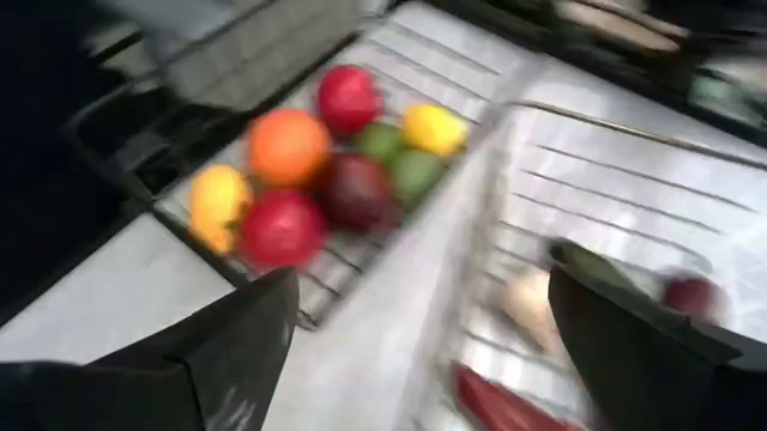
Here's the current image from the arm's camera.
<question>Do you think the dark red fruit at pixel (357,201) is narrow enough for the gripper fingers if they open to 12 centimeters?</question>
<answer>Yes.</answer>
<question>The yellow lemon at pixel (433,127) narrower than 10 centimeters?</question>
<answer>Yes.</answer>
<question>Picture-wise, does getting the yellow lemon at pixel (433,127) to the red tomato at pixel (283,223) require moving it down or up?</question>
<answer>Down.</answer>
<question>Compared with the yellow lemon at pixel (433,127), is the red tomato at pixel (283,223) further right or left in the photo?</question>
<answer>Left.</answer>
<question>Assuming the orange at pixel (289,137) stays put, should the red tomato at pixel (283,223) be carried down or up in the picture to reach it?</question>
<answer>Up.</answer>
